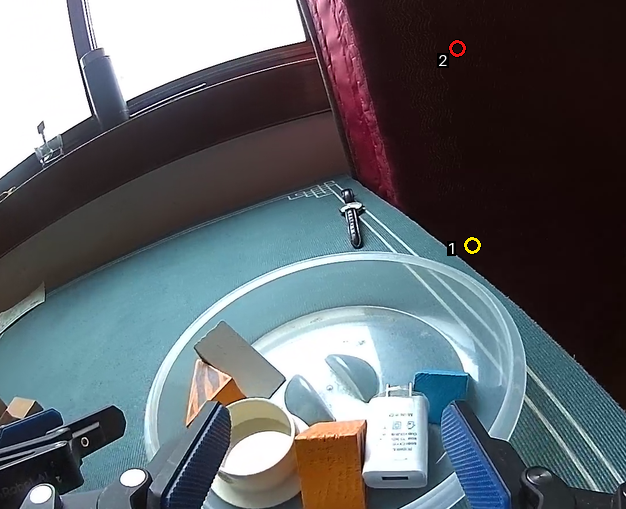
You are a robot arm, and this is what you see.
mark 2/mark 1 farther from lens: mark 1
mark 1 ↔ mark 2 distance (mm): 288
